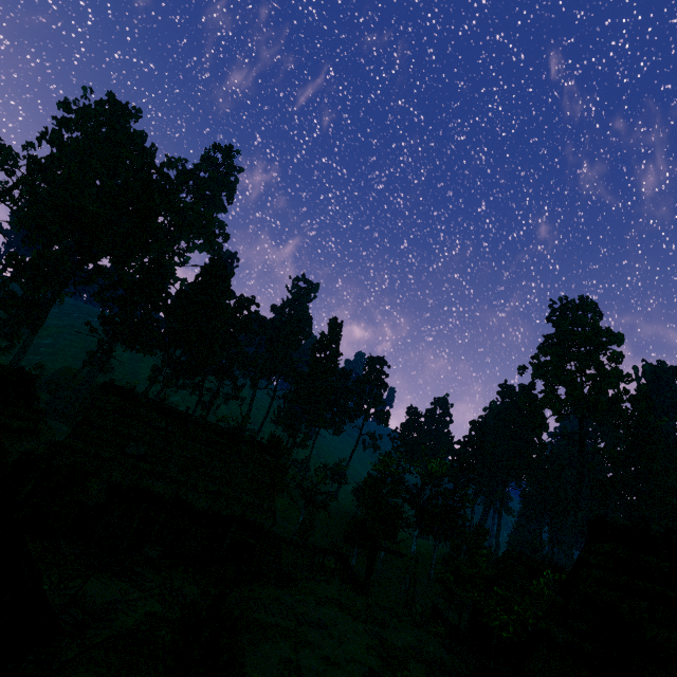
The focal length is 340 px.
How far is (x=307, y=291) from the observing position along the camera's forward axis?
7631 centimetres

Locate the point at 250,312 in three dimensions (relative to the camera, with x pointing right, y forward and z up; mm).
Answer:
(-16040, 61469, 4706)

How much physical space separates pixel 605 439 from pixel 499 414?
69.4 feet

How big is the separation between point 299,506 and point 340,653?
3787cm

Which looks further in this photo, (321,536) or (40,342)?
(40,342)

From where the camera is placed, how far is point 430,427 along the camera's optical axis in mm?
76375

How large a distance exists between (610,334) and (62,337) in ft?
370

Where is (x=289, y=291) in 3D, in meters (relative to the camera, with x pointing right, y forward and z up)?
(-10.94, 75.31, 10.47)

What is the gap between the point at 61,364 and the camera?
67875 mm

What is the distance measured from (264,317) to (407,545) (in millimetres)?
47671

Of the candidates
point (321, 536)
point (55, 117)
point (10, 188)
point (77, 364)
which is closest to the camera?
point (321, 536)

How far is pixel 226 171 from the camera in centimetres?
6988

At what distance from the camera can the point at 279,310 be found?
75625mm

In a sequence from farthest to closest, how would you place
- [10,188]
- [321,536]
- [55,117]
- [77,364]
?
[77,364]
[55,117]
[10,188]
[321,536]

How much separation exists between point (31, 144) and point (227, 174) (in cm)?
3210

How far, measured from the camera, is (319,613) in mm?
18406

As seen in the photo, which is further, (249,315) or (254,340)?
(254,340)

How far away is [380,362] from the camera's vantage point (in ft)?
237

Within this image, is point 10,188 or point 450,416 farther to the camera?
point 450,416

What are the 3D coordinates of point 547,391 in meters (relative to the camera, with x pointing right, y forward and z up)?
(39.09, 63.34, -10.00)

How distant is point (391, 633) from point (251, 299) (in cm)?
5200

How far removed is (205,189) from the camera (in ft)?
218

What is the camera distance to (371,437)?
2682 inches
